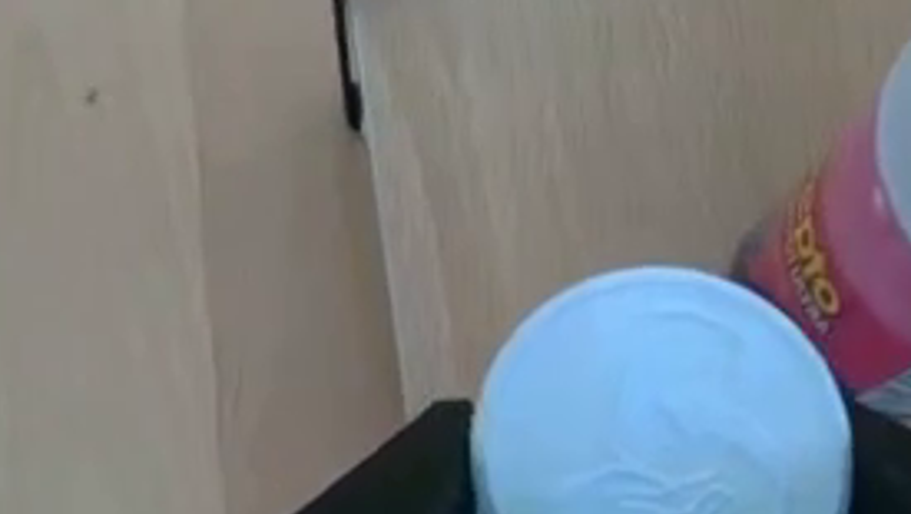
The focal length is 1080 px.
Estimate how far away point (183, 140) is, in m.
0.212
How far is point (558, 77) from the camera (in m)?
0.175
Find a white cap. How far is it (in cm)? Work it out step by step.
Location: (664, 432)
Edges: (475, 460), (849, 460)
Span in the image = 849 − 475 = 374 px
Real span ≈ 3.3 cm
Distance = focal length × real span / span in the image = 1080 × 3.3 / 374 = 9.5 cm
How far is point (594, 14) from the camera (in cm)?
18.0
